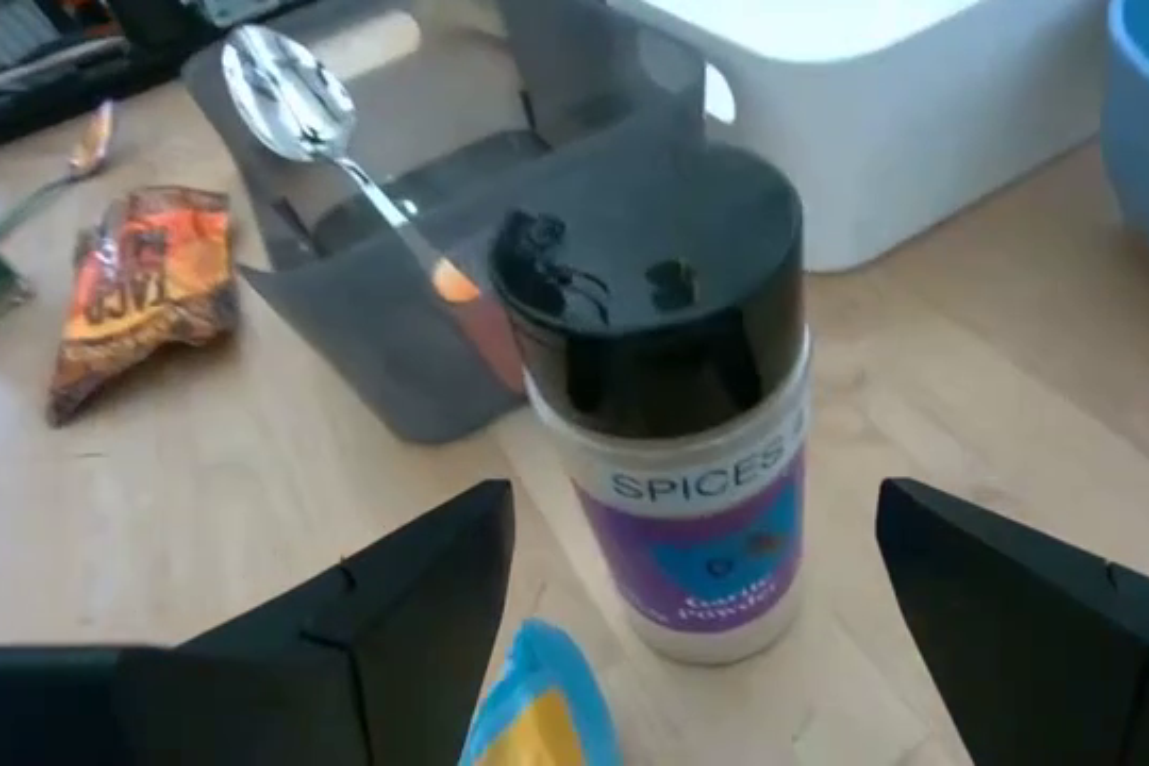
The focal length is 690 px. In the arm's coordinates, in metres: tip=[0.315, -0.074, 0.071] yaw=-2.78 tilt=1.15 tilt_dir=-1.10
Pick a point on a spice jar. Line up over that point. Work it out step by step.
Spice jar: pixel (677, 405)
Spot straight below the gripper: (693, 505)
Offset right in the image ~ 0.001 m
Offset up in the image ~ 0.004 m
Image right, in the arm's axes = (cos(yaw), sin(yaw)) = (cos(-2.78), sin(-2.78)) = (-0.935, -0.354)
Image up, in the arm's axes = (-sin(yaw), cos(yaw)) = (0.354, -0.935)
Move = offset right * image right + offset up * image up = 0.001 * (-0.935, -0.354) + 0.004 * (0.354, -0.935) = (0.000, -0.004) m
Target = tip + move = (0.315, -0.074) + (0.000, -0.004) = (0.315, -0.078) m
Length of the move = sqrt(0.000**2 + (-0.004)**2) = 0.004 m
Lined up before the move (within 0.02 m)? 0.004 < 0.02, so yes
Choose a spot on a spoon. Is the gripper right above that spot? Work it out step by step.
Spoon: pixel (294, 94)
Spot straight below the gripper: (693, 505)
Offset right in the image ~ -0.149 m
Offset up in the image ~ 0.218 m
Image right, in the arm's axes = (cos(yaw), sin(yaw)) = (cos(-2.78), sin(-2.78)) = (-0.935, -0.354)
Image up, in the arm's axes = (-sin(yaw), cos(yaw)) = (0.354, -0.935)
Move = offset right * image right + offset up * image up = -0.149 * (-0.935, -0.354) + 0.218 * (0.354, -0.935) = (0.216, -0.151) m
Target = tip + move = (0.315, -0.074) + (0.216, -0.151) = (0.531, -0.225) m
Length of the move = sqrt(0.216**2 + (-0.151)**2) = 0.264 m
Lined up (within 0.02 m)? 0.264 >= 0.02, so no
